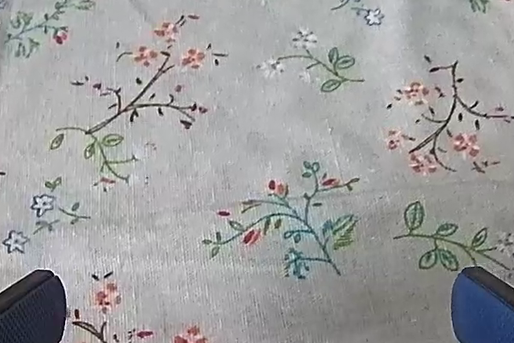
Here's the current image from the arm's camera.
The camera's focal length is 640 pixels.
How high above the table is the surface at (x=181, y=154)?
It's 0.0 in up.

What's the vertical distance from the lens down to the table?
It's 7.9 in up.

